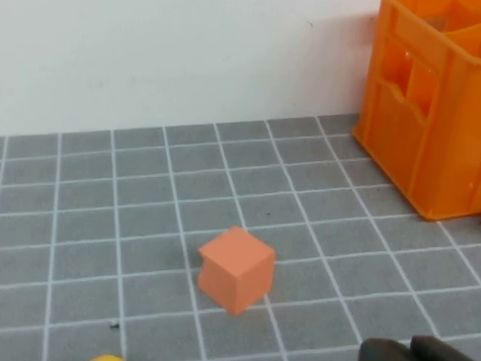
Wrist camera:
the orange cube_width (mm) = 54
depth at the orange cube (mm) = 373
